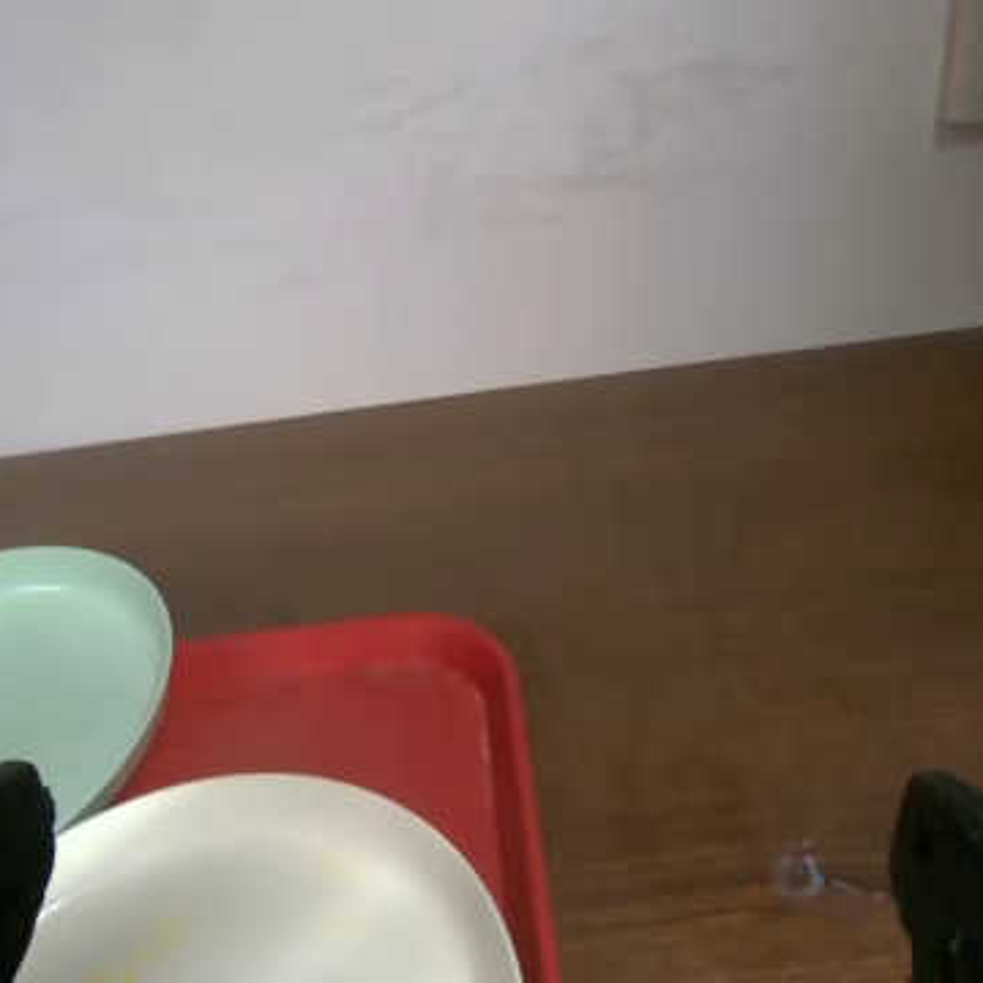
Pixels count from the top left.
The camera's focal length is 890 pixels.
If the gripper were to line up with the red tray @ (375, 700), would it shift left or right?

left

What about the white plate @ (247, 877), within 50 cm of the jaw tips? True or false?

True

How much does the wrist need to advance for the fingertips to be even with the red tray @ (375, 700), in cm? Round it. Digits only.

22

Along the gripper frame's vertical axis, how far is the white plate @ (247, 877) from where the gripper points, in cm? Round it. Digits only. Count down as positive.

16

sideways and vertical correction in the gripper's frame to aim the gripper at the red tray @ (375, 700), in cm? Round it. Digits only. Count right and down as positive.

(-4, 16)

